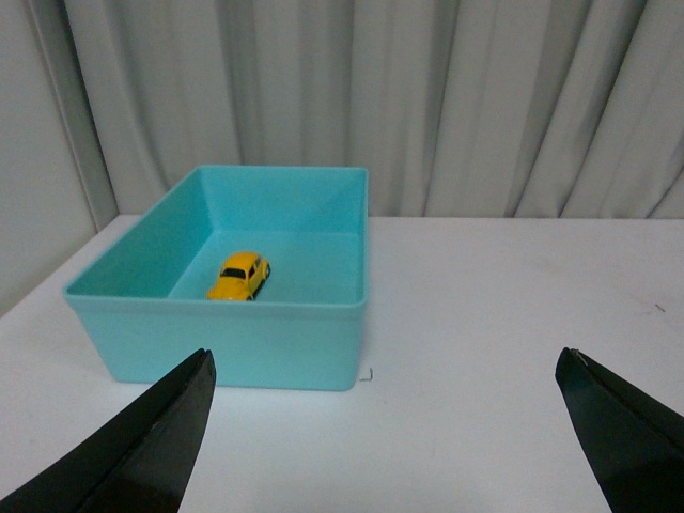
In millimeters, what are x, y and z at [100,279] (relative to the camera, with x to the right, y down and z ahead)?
(-215, 15, 379)

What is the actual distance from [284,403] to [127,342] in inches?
5.80

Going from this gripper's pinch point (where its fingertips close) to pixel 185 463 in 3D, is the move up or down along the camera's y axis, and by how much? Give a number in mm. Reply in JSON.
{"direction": "down", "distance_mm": 21}

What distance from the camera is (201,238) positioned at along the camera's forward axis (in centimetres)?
60.2

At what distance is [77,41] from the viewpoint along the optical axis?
53.2cm

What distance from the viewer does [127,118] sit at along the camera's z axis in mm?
587

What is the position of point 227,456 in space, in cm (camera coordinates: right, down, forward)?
(-9.4, 15.9, 34.8)

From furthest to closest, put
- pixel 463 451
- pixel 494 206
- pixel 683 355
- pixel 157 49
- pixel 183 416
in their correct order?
pixel 494 206
pixel 157 49
pixel 683 355
pixel 463 451
pixel 183 416

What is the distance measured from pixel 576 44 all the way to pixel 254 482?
0.622 metres

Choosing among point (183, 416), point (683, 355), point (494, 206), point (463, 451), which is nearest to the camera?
point (183, 416)

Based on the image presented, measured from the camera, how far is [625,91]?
1.852 ft

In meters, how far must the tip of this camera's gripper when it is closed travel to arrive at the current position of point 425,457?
0.292

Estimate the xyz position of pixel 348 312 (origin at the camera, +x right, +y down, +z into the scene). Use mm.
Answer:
(6, 38, 326)

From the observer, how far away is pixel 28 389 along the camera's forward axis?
40.5cm

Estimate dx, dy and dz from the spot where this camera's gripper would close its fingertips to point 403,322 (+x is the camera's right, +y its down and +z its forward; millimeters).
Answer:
(63, 48, 397)

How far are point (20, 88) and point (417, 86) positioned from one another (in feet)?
1.579

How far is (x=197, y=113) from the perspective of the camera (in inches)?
23.41

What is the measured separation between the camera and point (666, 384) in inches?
16.74

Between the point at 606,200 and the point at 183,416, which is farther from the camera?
the point at 606,200

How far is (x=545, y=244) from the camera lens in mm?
666

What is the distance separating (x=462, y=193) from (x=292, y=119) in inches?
10.88

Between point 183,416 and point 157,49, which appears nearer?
point 183,416

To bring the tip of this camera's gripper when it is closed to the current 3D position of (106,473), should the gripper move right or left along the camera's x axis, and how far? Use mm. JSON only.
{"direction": "left", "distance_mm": 44}

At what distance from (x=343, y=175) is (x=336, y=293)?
17.4cm

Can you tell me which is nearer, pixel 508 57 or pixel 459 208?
pixel 508 57

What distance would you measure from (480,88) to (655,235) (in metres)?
0.395

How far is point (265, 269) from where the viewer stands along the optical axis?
1.730ft
